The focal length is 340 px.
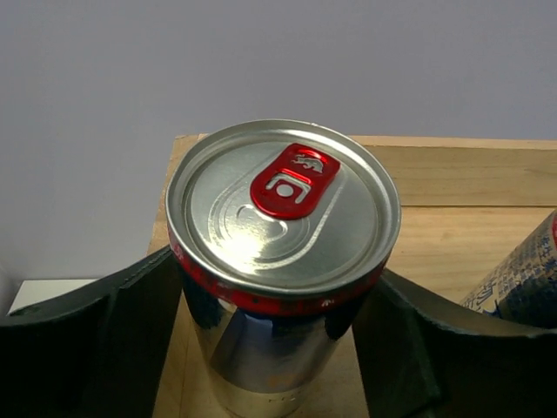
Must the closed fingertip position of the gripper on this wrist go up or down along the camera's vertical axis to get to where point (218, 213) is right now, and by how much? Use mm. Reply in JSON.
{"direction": "up", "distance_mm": 17}

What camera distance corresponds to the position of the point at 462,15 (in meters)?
0.359

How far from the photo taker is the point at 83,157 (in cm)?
47.1

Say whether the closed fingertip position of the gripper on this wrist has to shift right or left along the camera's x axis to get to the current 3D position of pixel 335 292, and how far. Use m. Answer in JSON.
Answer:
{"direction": "right", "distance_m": 0.020}

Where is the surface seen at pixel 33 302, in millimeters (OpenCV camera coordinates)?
(-460, 172, 636)

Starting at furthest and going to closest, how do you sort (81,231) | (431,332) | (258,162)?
(81,231) > (258,162) > (431,332)

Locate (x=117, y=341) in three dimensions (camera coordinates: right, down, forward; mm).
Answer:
(-42, 34, 89)

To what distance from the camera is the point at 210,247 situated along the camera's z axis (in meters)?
0.085

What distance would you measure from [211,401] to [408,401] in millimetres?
118

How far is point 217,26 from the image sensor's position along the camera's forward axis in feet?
1.170

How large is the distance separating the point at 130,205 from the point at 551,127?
64.2 cm

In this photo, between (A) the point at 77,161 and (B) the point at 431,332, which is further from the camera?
(A) the point at 77,161

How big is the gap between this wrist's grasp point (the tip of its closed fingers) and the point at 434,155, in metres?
0.153

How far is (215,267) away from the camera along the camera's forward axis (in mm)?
81

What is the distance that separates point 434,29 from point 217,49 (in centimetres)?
24.1

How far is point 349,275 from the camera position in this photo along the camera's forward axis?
0.082m

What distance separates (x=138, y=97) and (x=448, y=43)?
1.210ft

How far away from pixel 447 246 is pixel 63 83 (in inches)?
17.13

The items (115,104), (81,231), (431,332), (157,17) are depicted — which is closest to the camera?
(431,332)

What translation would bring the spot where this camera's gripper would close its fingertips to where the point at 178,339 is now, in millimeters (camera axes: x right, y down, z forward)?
(-42, 45, 17)

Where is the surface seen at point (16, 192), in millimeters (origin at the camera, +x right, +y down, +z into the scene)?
(-396, -28, 510)

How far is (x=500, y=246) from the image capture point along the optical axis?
0.805ft

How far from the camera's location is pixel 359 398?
0.173 m

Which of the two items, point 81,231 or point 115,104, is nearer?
point 115,104

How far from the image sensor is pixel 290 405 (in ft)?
0.483

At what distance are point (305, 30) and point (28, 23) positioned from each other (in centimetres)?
28.5

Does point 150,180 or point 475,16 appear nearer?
point 475,16
